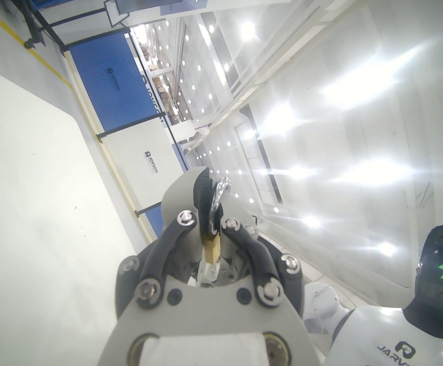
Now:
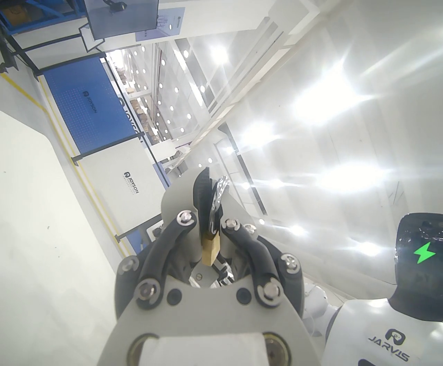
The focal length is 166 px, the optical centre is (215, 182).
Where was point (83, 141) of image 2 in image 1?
[107, 119]
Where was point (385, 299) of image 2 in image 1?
[399, 309]
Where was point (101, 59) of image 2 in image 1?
[126, 34]
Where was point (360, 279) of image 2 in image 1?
[372, 278]
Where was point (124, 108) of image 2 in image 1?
[146, 86]
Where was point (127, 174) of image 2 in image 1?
[148, 153]
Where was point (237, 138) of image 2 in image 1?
[259, 122]
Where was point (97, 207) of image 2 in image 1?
[119, 183]
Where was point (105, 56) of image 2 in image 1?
[129, 31]
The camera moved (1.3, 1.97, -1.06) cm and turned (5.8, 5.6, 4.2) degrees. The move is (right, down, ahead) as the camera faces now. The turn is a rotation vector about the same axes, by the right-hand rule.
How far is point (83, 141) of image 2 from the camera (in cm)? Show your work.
In image 1: (107, 119)
Lens distortion: too large to triangulate
Depth ≈ 254.1 cm
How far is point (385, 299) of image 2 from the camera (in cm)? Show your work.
In image 1: (399, 309)
Lens distortion: too large to triangulate
Depth ≈ 38.1 cm
